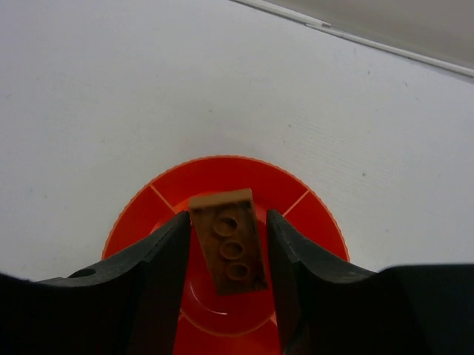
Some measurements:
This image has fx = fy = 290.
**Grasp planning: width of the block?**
1.1 inches

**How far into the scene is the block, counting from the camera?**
5.2 inches

